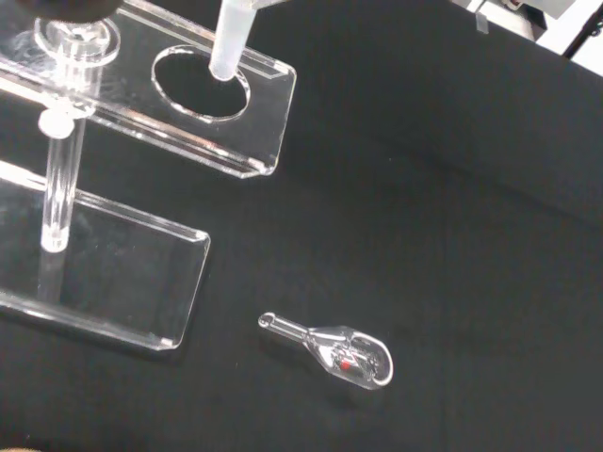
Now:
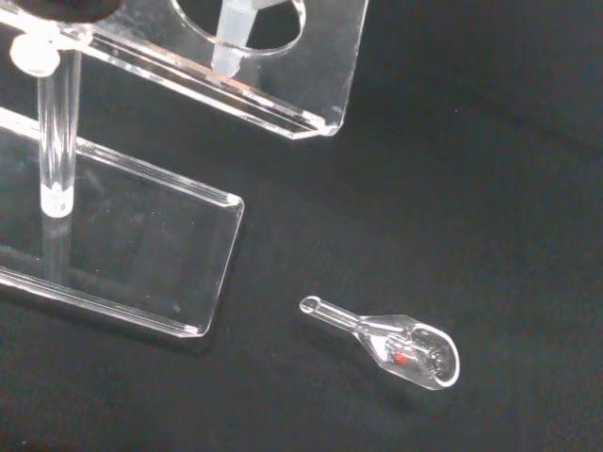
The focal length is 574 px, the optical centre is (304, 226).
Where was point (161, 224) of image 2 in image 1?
[140, 257]
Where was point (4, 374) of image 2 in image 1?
[12, 380]
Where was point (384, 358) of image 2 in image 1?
[331, 364]
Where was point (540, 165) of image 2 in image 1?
[461, 203]
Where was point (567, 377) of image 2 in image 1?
[487, 378]
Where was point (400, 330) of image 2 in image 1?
[343, 340]
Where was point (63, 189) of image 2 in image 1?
[60, 229]
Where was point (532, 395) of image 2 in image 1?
[457, 393]
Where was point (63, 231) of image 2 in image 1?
[58, 263]
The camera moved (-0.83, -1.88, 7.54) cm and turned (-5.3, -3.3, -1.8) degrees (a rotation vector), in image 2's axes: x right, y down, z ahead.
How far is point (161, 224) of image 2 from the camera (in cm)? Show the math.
Match in image 1: (140, 257)
Lens distortion: small
Corrected for the turn = (140, 257) rotated by (5.3, 3.3, 1.8) degrees = (175, 199)
Disparity in y = 199 - 224 = -25 px
Pixels from centre = 199 - 226 = -27 px
Depth = (focal length · move down - pixels from centre · move ahead) / disparity = (574 · (-1.88) - (-27) · 7.54) / (-25) = (-1079.12 - (-203.58)) / (-25) = -875.54 / (-25) = 35.0 cm
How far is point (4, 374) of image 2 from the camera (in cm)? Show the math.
Match in image 1: (12, 380)
Lens distortion: small
Corrected for the turn = (12, 380) rotated by (5.3, 3.3, 1.8) degrees = (54, 313)
Disparity in y = 313 - 374 = -61 px
Pixels from centre = 313 - 226 = 87 px
Depth = (focal length · move down - pixels from centre · move ahead) / disparity = (574 · (-1.88) - 87 · 7.54) / (-61) = (-1079.12 - 655.98) / (-61) = -1735.1 / (-61) = 28.4 cm
